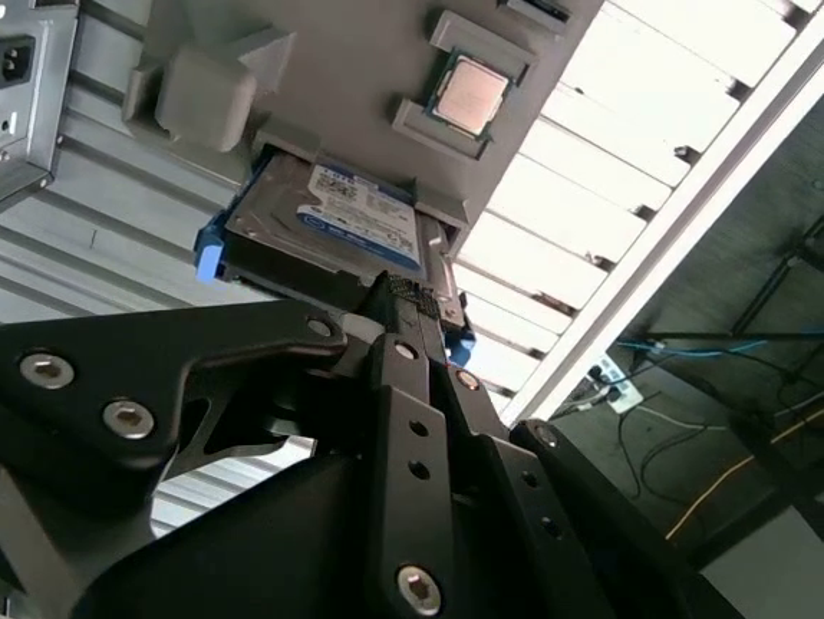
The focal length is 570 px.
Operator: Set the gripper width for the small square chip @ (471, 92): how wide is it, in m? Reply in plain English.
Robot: The small square chip @ (471, 92) measures 0.035 meters across.
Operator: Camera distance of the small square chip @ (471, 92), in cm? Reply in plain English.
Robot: From the viewpoint of this photo, the small square chip @ (471, 92) is 30.7 centimeters away.
